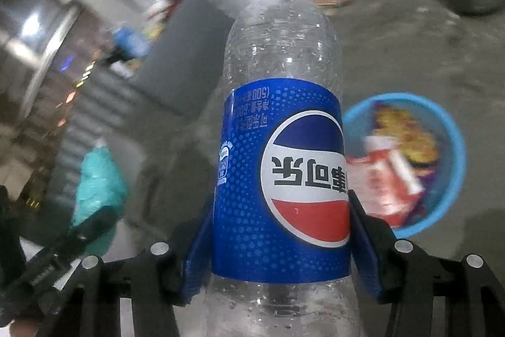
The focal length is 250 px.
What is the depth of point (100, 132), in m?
2.029
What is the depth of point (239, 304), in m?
0.076
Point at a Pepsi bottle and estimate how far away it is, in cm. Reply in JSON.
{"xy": [282, 314], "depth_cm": 7.2}
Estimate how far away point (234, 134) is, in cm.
10.1
